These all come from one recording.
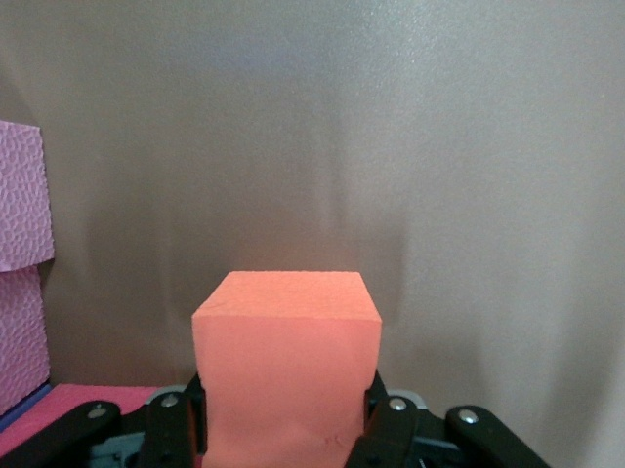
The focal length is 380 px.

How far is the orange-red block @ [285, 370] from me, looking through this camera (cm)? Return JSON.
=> {"result_cm": 12}
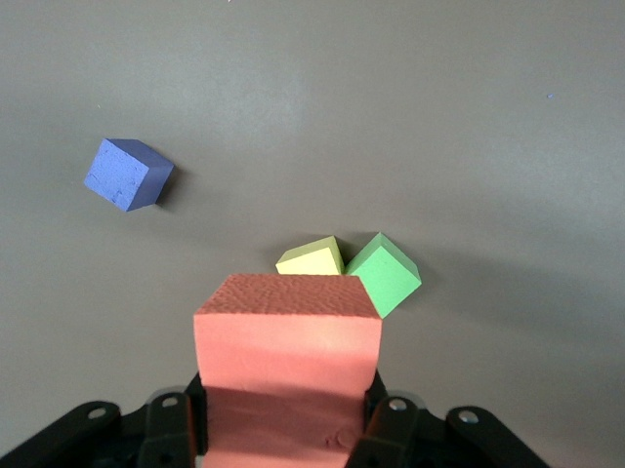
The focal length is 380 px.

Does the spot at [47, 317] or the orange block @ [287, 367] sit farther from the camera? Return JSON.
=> {"result": "spot at [47, 317]"}
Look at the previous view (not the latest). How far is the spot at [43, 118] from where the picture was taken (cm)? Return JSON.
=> {"result_cm": 16}
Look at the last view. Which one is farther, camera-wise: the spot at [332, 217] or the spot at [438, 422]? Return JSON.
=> {"result": "spot at [332, 217]"}
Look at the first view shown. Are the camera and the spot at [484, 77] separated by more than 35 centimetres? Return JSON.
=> {"result": false}
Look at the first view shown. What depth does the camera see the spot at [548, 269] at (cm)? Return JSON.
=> {"result_cm": 17}
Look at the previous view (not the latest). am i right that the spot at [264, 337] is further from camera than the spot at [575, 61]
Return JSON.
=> {"result": false}
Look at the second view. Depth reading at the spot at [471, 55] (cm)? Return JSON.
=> {"result_cm": 40}
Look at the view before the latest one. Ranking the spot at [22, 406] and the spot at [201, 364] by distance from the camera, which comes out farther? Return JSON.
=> {"result": "spot at [22, 406]"}
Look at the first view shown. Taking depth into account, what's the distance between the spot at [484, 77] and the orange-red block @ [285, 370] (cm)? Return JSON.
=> {"result_cm": 14}
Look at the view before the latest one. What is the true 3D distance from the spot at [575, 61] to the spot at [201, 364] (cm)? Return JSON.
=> {"result_cm": 19}
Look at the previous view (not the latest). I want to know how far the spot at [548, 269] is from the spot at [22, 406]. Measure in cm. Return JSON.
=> {"result_cm": 25}
